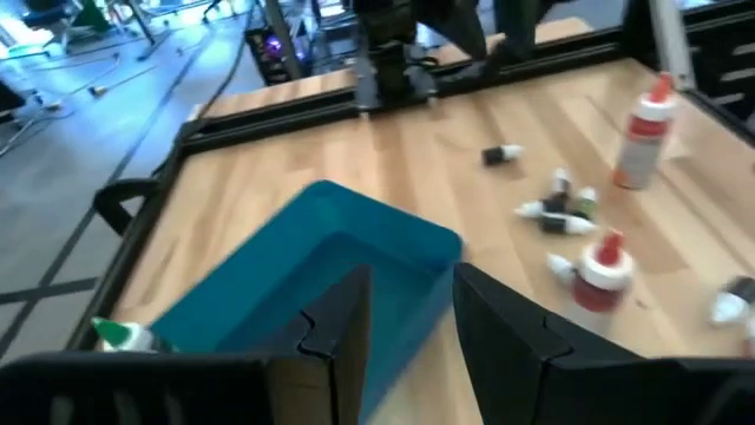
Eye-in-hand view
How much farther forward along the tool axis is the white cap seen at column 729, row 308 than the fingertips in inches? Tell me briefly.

The white cap seen at column 729, row 308: 5.7 inches.

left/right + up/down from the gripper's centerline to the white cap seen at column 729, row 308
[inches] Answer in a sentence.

Move the gripper 9.8 inches to the right and 4.2 inches down.

